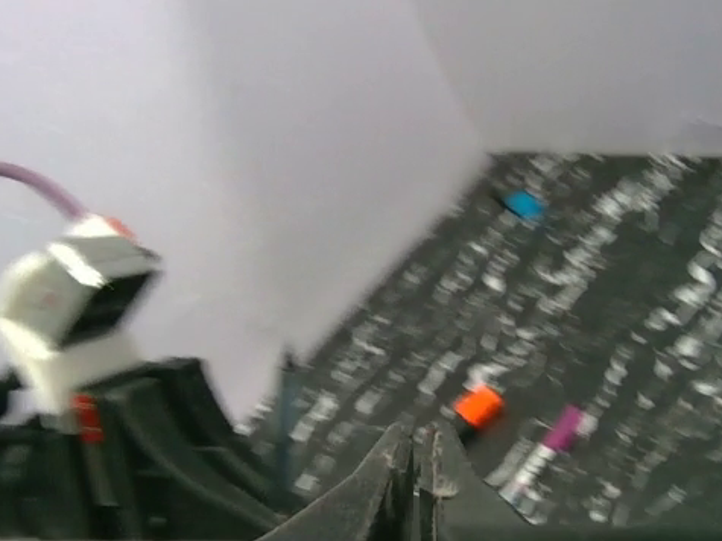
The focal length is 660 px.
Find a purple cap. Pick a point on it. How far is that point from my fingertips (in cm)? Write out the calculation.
Where the fingertips would meet: pixel (416, 437), depth: about 14.9 cm
Purple cap: pixel (564, 432), depth: about 53.3 cm
Ahead = object depth - fingertip depth = 53.3 - 14.9 = 38.4 cm
Right of the fingertips: about 10.0 cm
Down from the fingertips: about 4.1 cm
Straight-line distance = sqrt(ahead^2 + right^2 + down^2) = sqrt(38.4^2 + 10.0^2 + 4.1^2) = 39.9 cm
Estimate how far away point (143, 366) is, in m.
0.29
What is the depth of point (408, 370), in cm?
68.6
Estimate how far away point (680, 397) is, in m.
0.51
